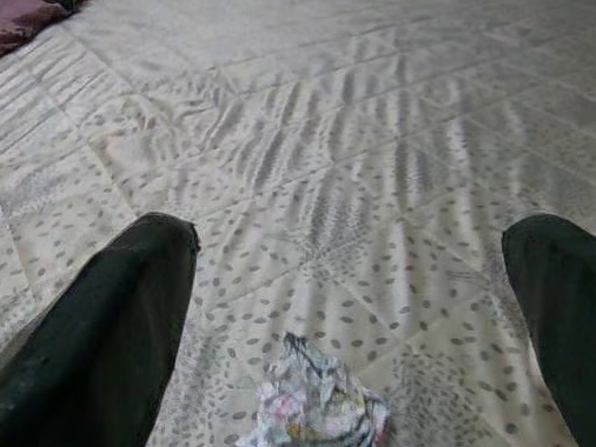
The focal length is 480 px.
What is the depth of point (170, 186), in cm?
46.1
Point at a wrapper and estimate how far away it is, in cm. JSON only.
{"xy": [317, 424], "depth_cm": 26.6}
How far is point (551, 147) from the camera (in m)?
0.527
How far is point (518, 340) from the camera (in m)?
0.331
